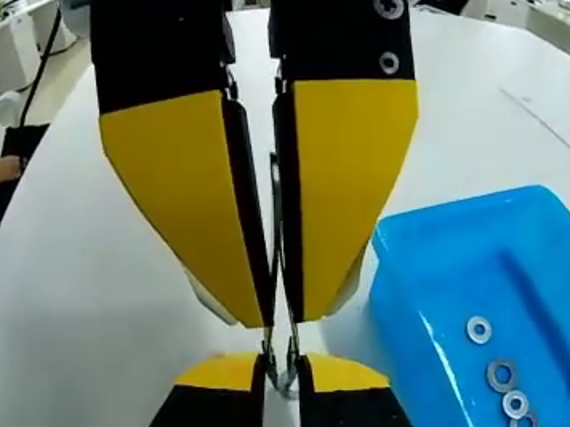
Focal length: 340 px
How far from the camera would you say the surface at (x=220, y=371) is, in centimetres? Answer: Approximately 8.8 centimetres
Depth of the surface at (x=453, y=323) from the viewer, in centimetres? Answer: Approximately 15.5 centimetres
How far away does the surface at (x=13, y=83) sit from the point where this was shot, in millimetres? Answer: Approximately 2292 millimetres
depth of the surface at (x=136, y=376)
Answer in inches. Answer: Approximately 5.5 inches
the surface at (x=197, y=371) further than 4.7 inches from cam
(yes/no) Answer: No
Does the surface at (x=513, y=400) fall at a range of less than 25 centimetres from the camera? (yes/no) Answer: Yes
